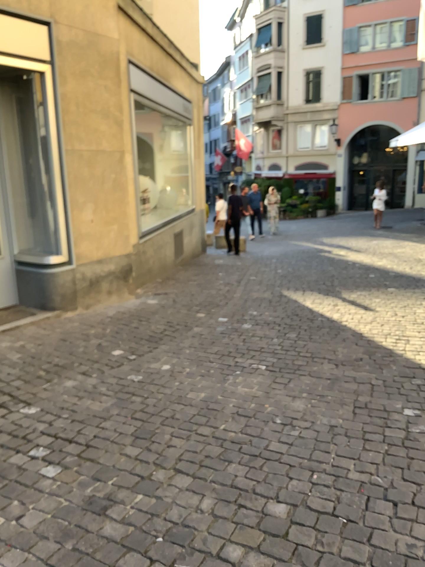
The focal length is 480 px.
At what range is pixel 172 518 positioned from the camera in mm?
1952

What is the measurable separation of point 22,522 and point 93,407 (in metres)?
1.02

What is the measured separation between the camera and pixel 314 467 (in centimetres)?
231

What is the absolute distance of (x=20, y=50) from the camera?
14.3ft

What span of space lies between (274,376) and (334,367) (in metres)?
0.50

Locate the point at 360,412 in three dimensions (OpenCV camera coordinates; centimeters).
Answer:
(90, 81, 289)

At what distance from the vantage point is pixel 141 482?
218cm

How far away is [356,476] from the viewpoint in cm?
224

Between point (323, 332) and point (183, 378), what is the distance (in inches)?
65.4

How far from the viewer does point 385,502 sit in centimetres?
206

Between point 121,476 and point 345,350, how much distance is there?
7.75 feet

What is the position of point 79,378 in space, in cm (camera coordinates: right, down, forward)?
(-93, 71, 337)

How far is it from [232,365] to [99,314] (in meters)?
1.89

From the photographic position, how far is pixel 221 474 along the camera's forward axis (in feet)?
7.39

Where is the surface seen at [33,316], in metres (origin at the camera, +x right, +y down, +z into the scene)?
(-1.80, 0.40, 4.81)

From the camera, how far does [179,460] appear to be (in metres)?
2.36

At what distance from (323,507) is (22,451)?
1.50 m

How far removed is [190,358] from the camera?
3.78 m
